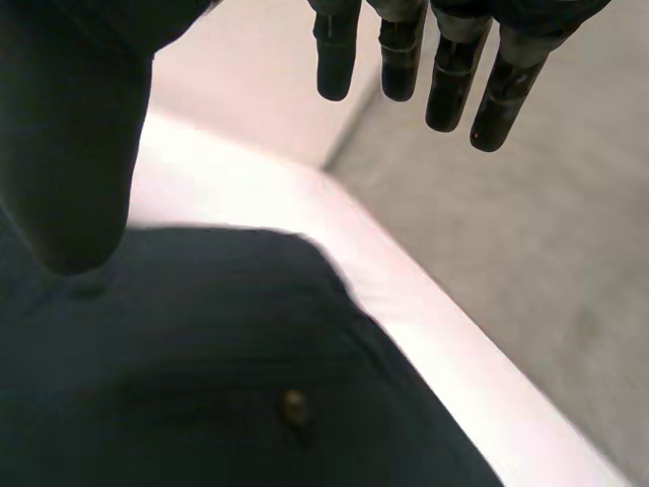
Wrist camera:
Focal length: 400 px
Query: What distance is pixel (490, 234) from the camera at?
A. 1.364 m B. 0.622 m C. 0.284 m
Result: B
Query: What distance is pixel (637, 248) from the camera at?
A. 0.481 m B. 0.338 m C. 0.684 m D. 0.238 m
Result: A
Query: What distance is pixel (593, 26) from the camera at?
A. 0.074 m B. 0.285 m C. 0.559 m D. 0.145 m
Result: C
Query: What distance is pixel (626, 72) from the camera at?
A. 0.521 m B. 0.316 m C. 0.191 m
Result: A
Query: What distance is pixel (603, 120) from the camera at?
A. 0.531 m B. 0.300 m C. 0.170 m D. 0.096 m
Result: A
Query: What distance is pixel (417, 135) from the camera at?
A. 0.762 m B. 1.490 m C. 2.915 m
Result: A
